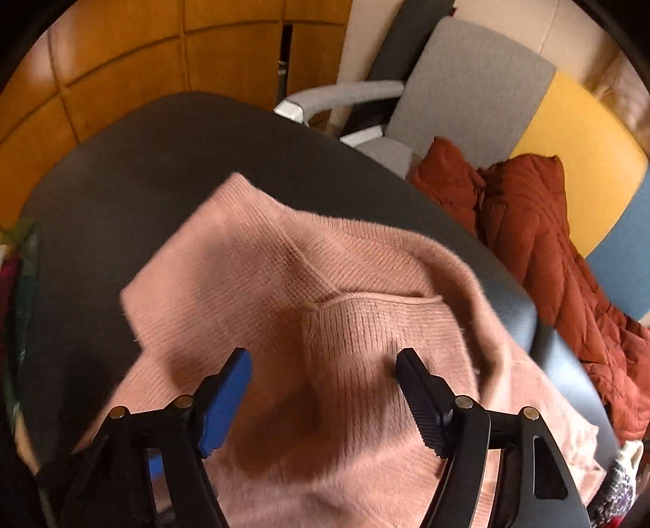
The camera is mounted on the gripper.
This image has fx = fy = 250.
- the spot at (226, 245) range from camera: 16.5 cm
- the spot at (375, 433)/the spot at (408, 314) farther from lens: the spot at (408, 314)
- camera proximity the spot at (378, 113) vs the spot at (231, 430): the spot at (231, 430)
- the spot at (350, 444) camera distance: 9.2 cm
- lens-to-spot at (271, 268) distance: 17.2 cm
